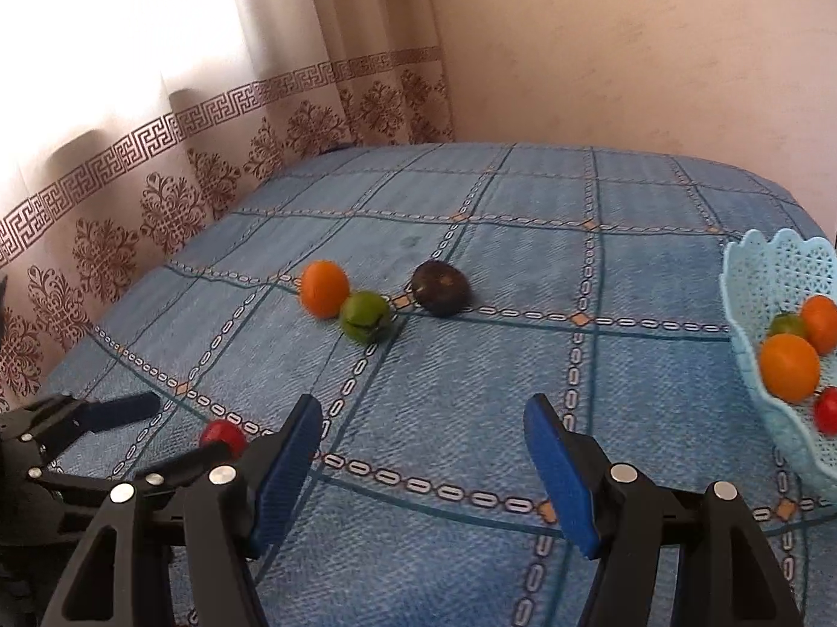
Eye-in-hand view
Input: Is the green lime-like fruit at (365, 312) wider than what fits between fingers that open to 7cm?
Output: no
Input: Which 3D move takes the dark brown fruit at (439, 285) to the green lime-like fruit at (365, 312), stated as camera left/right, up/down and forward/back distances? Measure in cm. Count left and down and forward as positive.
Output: (+4.7, +1.8, -1.4)
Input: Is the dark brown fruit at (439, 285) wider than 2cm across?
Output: yes
